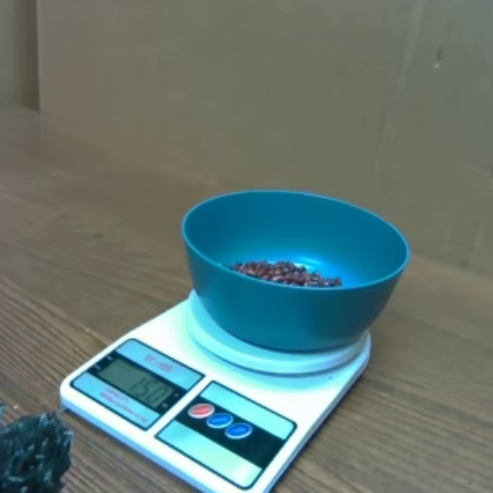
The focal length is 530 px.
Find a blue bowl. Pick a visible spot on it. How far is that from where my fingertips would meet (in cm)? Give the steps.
Where the fingertips would meet: pixel (326, 445), depth ≈ 9.5 cm
Blue bowl: pixel (251, 226), depth ≈ 45.6 cm
Ahead = object depth − fingertip depth = 45.6 − 9.5 = 36.1 cm
Right of the fingertips ≈ -6.5 cm
Down from the fingertips ≈ -5.6 cm
Straight-line distance = √(ahead² + right² + down²) = √(36.1² + (-6.5)² + (-5.6)²) = 37.1 cm
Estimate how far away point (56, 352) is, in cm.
38.3
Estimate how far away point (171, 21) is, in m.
0.756
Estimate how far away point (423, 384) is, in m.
0.419
